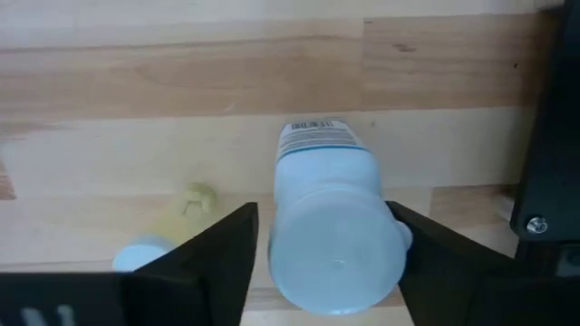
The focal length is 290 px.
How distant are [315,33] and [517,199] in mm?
132

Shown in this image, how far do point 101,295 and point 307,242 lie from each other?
46 mm

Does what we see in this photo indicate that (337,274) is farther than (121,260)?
No

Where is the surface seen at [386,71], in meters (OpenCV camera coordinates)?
(0.046, -0.046, 0.144)

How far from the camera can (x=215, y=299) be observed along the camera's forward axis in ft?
0.213

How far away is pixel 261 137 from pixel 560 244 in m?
0.169

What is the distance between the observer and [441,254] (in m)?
0.069

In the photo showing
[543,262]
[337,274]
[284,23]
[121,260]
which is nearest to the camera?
[337,274]

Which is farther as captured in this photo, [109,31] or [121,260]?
[109,31]

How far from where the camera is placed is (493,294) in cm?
5.3

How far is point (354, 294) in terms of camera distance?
75mm

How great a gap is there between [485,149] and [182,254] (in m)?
0.161

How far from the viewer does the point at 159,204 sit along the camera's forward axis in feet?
0.552

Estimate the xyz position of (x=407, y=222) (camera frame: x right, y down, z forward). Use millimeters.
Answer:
(33, 17, 86)

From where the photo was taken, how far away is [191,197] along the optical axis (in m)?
0.160

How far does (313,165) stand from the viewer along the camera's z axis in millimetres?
89

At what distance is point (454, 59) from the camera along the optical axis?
0.466 feet

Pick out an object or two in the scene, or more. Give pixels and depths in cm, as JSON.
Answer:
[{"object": "white bottle", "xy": [328, 217], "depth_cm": 7.2}]
